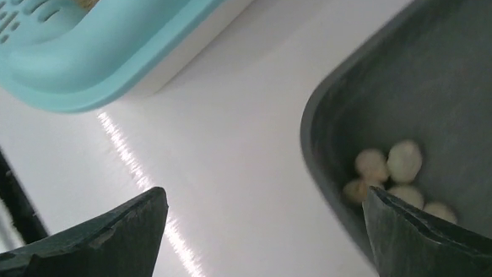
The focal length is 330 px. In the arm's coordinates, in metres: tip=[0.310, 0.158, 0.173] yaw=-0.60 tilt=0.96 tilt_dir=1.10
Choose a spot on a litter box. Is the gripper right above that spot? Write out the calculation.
Litter box: at (67, 58)
Where the gripper would land: (296, 184)
Error right in the picture ≈ -0.144 m
Error up in the picture ≈ 0.087 m
Picture right, in the arm's axes = (cos(yaw), sin(yaw)) = (cos(-0.60), sin(-0.60)) = (0.825, -0.565)
Picture up, in the arm's axes = (-sin(yaw), cos(yaw)) = (0.565, 0.825)
Move = error right × picture right + error up × picture up = -0.144 × (0.825, -0.565) + 0.087 × (0.565, 0.825) = (-0.070, 0.153) m
New position = tip + move = (0.310, 0.158) + (-0.070, 0.153) = (0.240, 0.311) m
Length of the move = √((-0.070)² + 0.153²) = 0.168 m
Lined up (within 0.02 m)? 0.168 ≥ 0.02, so no
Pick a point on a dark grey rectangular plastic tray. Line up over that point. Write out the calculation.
Dark grey rectangular plastic tray: at (443, 79)
Where the gripper would land: (296, 184)
Error right in the picture ≈ 0.133 m
Error up in the picture ≈ 0.093 m
Picture right, in the arm's axes = (cos(yaw), sin(yaw)) = (cos(-0.60), sin(-0.60)) = (0.825, -0.565)
Picture up, in the arm's axes = (-sin(yaw), cos(yaw)) = (0.565, 0.825)
Move = error right × picture right + error up × picture up = 0.133 × (0.825, -0.565) + 0.093 × (0.565, 0.825) = (0.162, 0.002) m
New position = tip + move = (0.310, 0.158) + (0.162, 0.002) = (0.472, 0.160) m
Length of the move = √(0.162² + 0.002²) = 0.162 m
Lined up to begin with (within 0.02 m)? 0.162 ≥ 0.02, so no
